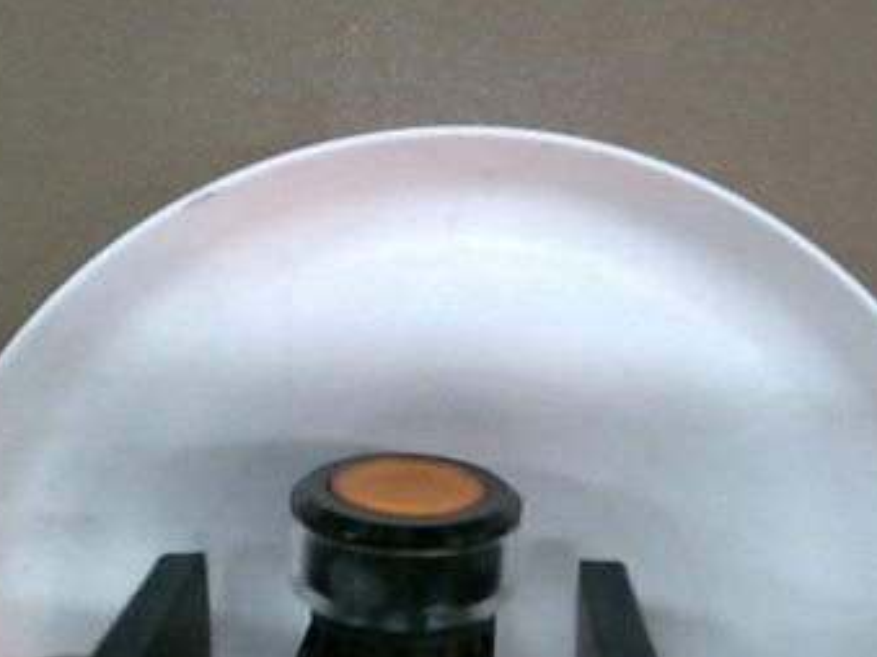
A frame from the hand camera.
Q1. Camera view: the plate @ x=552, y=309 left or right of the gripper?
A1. right

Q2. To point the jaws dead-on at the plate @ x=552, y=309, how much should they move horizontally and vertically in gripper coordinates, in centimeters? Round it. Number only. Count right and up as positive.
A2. (3, 5)

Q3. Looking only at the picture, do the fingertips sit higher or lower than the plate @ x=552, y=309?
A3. lower

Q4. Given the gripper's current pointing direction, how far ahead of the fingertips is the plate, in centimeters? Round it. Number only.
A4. 1

